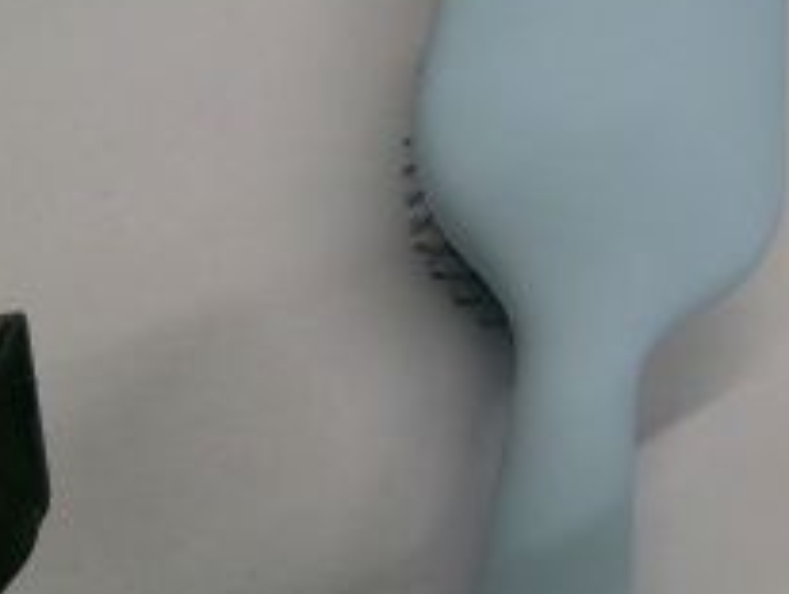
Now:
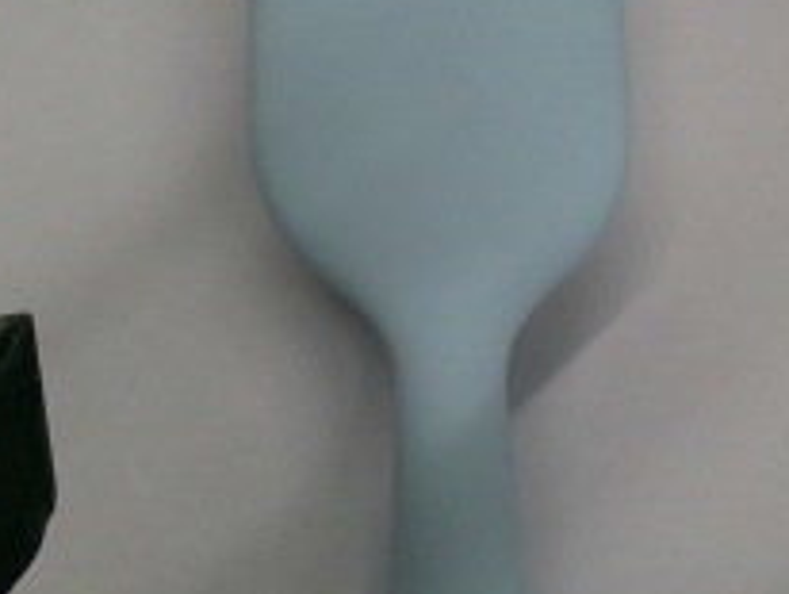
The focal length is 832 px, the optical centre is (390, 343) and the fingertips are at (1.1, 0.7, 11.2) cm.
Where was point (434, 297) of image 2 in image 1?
[581, 287]
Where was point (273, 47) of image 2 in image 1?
[456, 29]
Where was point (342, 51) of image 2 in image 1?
[526, 43]
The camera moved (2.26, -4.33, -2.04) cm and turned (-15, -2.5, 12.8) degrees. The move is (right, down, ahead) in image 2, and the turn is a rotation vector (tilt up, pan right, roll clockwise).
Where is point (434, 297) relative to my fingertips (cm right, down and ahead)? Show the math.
Match in image 1: (581, 287)
Lens distortion: small
Corrected for the turn = (581, 287) rotated by (15, 2.5, -12.8) degrees = (589, 9)
Shift in y = 9 - 297 = -288 px
Pixels from centre = 9 - 343 = -334 px
Depth = (focal length × move down - pixels from centre × move ahead) / shift = (832 × (-4.33) - (-334) × (-2.04)) / (-288) = (-3602.56 - 681.36) / (-288) = -4283.92 / (-288) = 14.9 cm
Right of the camera = (x - centre x) × depth / focal length = (434 - 390) × 14.9 / 832 = 0.8 cm
Down from the camera = (y - centre y) × depth / focal length = (297 - 343) × 14.9 / 832 = -0.8 cm
From the fingertips = (right, down, depth) - fingertips = (0.8, -0.8, 14.9) - (1.1, 0.7, 11.2) = (-0.3, -1.5, 3.7) cm
Would the fingertips close on that exact spot? no
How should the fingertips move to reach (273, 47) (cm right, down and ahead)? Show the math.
Match in image 1: (456, 29)
Lens distortion: small
Corrected for the turn = (456, 29) rotated by (15, 2.5, -12.8) degrees = (396, -267)
Shift in y = -267 - 47 = -314 px
Pixels from centre = -267 - 343 = -610 px
Depth = (focal length × move down - pixels from centre × move ahead) / shift = (832 × (-4.33) - (-610) × (-2.04)) / (-314) = (-3602.56 - 1244.4) / (-314) = -4846.96 / (-314) = 15.4 cm
Right of the camera = (x - centre x) × depth / focal length = (273 - 390) × 15.4 / 832 = -2.2 cm
Down from the camera = (y - centre y) × depth / focal length = (47 - 343) × 15.4 / 832 = -5.5 cm
From the fingertips = (right, down, depth) - fingertips = (-2.2, -5.5, 15.4) - (1.1, 0.7, 11.2) = (-3.3, -6.2, 4.2) cm
Would the fingertips close on that exact spot? no
